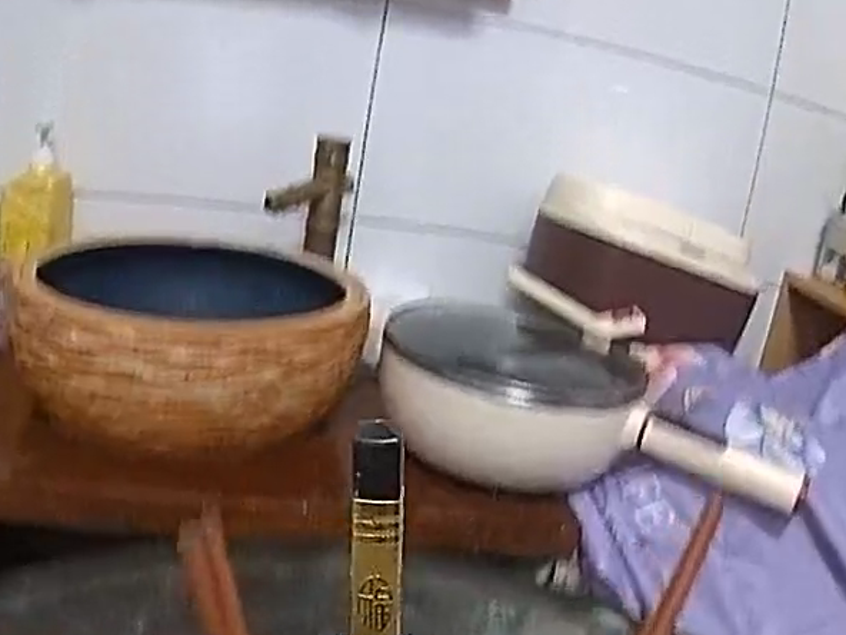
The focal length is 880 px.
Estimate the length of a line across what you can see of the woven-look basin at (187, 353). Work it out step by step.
True size ≈ 35.7 cm
Opposite edges: (9, 346), (363, 346)
Size in the image = 363 − 9 = 354 px
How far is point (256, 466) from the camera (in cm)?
85.0
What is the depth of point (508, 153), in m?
1.16
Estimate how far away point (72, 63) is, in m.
1.03
